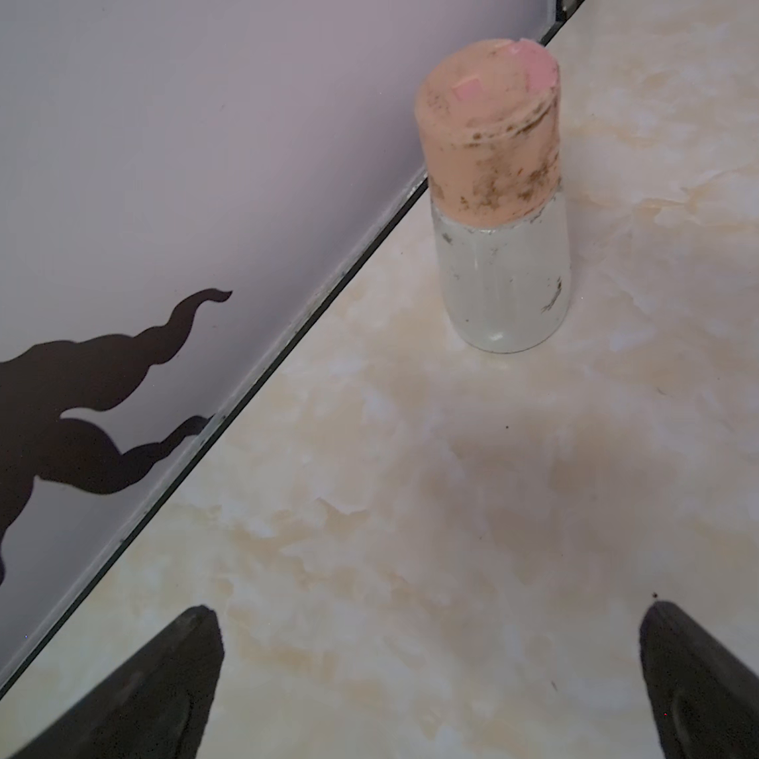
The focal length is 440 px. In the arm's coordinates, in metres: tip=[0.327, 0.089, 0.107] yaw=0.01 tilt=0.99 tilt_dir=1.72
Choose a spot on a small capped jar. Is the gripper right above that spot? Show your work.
Small capped jar: pixel (497, 207)
Going straight down, the gripper lands at: (475, 639)
Error right in the image ≈ 0.026 m
Error up in the image ≈ 0.127 m
Image right, in the arm's axes = (cos(yaw), sin(yaw)) = (cos(0.01), sin(0.01)) = (1.000, 0.010)
Image up, in the arm's axes = (-sin(yaw), cos(yaw)) = (-0.010, 1.000)
Move = error right * image right + error up * image up = 0.026 * (1.000, 0.010) + 0.127 * (-0.010, 1.000) = (0.025, 0.127) m
New position = tip + move = (0.327, 0.089) + (0.025, 0.127) = (0.352, 0.216) m
Length of the move = sqrt(0.025^2 + 0.127^2) = 0.129 m
Lined up (within 0.02 m)? 0.129 >= 0.02, so no
